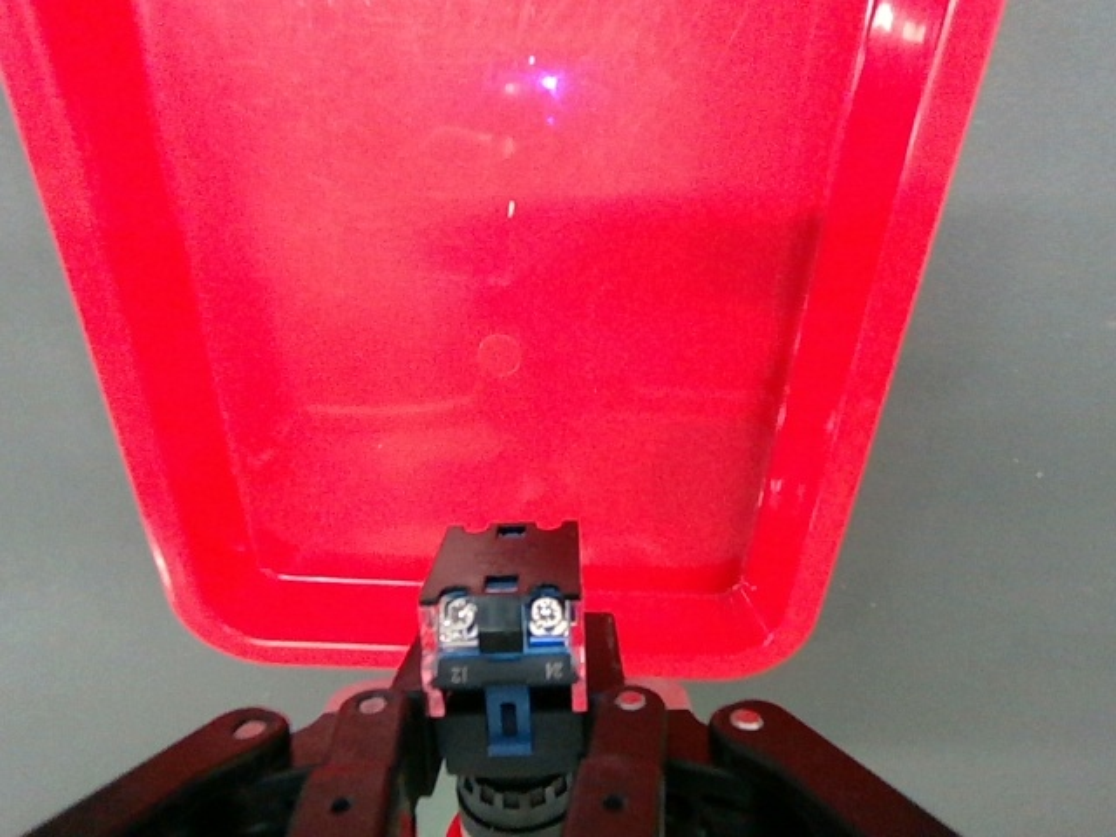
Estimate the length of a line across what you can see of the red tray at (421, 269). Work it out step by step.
Physical size ≈ 26.4 cm
Edges: (88, 338), (900, 338)
Size in the image = 900 - 88 = 812 px
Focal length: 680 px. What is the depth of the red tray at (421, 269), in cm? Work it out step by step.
Distance = focal length × physical size / size in the image = 680 × 26.4 / 812 = 22.1 cm
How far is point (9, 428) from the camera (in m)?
0.27
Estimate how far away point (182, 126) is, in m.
0.21
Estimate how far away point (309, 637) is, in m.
0.28
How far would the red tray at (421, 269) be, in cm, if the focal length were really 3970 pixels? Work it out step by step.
Distance = focal length × physical size / size in the image = 3970 × 26.4 / 812 = 129.1 cm
